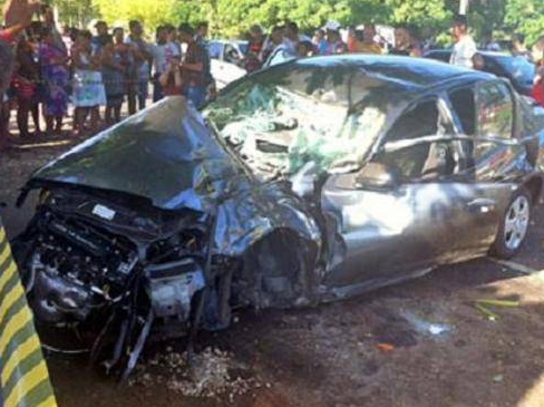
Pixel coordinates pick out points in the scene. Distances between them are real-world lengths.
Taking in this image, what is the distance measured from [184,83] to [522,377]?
21.7 ft

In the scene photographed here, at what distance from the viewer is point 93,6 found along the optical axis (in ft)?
147

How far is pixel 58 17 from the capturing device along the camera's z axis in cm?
3716

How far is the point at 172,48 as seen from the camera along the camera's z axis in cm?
1219

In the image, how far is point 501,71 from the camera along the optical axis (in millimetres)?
11710

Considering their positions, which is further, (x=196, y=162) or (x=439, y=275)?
(x=439, y=275)

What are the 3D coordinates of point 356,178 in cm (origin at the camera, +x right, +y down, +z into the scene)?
(53, -15, 432)

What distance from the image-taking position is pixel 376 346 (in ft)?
13.6

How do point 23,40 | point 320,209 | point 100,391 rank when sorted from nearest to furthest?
point 100,391 < point 320,209 < point 23,40

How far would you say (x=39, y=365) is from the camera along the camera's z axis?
7.08 feet

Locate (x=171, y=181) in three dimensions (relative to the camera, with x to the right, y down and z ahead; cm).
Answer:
(-54, -12, 369)

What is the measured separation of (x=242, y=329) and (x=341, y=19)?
26.9m

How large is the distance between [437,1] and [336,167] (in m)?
30.1

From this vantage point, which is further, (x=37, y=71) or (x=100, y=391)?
(x=37, y=71)

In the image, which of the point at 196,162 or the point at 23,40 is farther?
the point at 23,40

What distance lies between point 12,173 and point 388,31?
24.2 metres

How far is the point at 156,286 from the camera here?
133 inches

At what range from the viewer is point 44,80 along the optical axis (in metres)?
9.54

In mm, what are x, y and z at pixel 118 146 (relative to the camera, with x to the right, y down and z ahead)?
(-897, -333, 4064)

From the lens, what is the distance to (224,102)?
5305 millimetres

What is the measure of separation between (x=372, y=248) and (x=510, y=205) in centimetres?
186

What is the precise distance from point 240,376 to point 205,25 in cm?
1093

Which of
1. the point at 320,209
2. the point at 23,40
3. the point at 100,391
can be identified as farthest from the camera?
the point at 23,40
